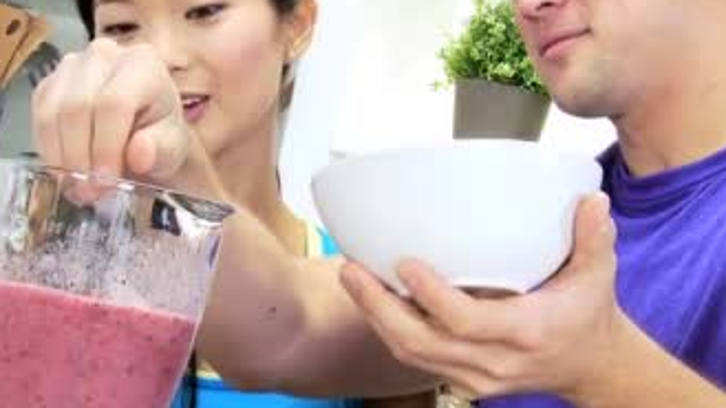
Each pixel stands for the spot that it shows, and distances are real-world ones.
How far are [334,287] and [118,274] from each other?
0.52 metres

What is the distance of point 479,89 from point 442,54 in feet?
0.47

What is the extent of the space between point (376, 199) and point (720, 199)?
1.49ft

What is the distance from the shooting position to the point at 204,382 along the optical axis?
154 centimetres

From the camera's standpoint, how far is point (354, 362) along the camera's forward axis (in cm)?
125

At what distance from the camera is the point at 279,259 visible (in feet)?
3.79

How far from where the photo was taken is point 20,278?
0.73 meters

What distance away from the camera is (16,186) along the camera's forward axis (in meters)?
0.73

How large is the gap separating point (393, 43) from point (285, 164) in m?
0.26

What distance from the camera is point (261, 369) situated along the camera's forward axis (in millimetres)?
1190

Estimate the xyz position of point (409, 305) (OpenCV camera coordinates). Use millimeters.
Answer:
(21, 46, 795)

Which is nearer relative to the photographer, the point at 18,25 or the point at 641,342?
the point at 641,342

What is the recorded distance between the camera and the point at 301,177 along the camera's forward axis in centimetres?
232

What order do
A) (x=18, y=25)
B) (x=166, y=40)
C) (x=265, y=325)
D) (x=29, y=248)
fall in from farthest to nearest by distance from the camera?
(x=18, y=25), (x=166, y=40), (x=265, y=325), (x=29, y=248)

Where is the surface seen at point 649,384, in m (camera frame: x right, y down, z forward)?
(0.14, 0.09, 0.85)

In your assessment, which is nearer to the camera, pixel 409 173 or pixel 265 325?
pixel 409 173

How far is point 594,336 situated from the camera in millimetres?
816

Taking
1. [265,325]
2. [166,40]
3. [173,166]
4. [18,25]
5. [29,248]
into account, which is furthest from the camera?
[18,25]

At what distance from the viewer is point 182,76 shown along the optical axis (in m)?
1.54

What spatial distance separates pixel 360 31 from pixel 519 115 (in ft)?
0.94

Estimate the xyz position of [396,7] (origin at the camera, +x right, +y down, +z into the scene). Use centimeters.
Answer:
(5, -27, 243)

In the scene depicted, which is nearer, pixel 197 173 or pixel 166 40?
pixel 197 173
